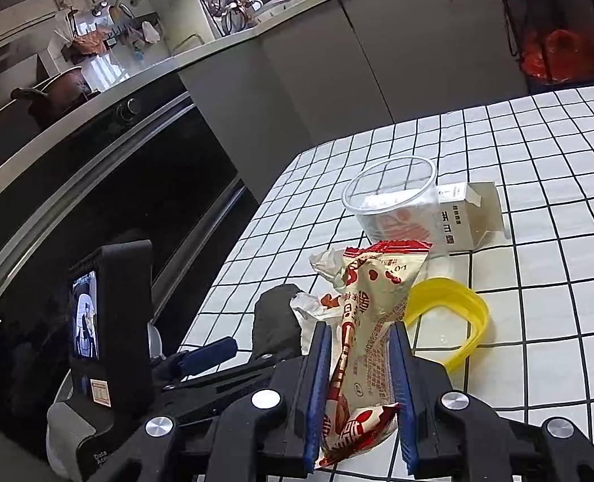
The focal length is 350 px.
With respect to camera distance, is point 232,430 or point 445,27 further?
point 445,27

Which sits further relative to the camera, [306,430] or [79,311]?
[79,311]

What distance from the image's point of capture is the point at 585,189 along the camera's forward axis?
0.24m

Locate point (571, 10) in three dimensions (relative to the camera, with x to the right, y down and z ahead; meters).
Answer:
(0.720, -0.679, 0.570)

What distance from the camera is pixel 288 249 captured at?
1.396ft

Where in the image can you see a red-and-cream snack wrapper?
(368, 339)

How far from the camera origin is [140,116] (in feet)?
2.44

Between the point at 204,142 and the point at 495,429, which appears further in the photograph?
the point at 204,142

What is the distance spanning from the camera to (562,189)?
0.26 metres

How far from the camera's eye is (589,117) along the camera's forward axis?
31.4 centimetres

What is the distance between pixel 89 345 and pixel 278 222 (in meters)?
0.38

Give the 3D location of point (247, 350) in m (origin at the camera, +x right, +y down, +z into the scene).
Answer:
(-0.051, 0.105, 0.323)

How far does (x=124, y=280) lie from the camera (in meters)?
0.15

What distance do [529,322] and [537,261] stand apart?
0.06 metres

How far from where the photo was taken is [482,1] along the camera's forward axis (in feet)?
2.66

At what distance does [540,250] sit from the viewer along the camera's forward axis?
22.5 cm

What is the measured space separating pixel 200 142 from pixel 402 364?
0.92 metres

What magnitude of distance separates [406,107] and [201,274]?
0.94m
